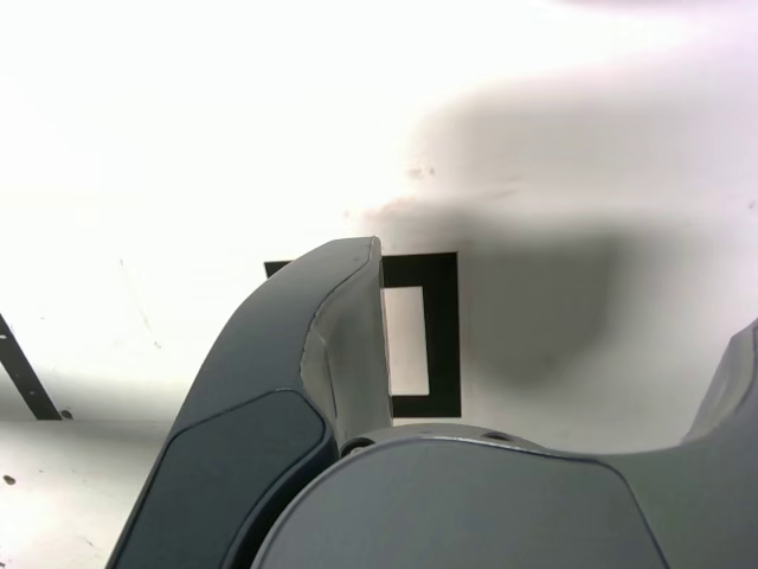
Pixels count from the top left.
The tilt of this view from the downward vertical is 29°.
